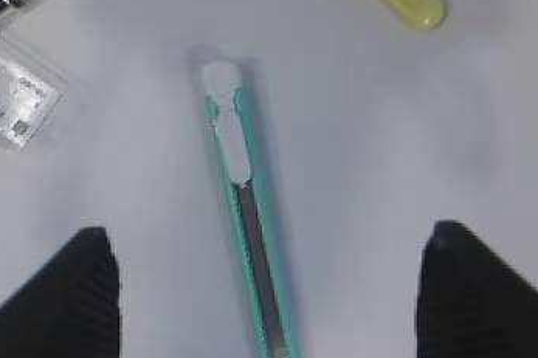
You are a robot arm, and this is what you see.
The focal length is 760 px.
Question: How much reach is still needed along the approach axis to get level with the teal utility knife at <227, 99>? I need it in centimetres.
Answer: That'd be 16.5 cm.

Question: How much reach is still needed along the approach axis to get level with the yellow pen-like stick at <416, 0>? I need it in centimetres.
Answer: That'd be 18.0 cm.

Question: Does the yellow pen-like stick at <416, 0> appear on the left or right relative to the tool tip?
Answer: Right, I think.

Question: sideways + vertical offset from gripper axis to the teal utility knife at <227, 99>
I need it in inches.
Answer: It's 0.4 in to the left and 2.1 in down in the gripper's frame.

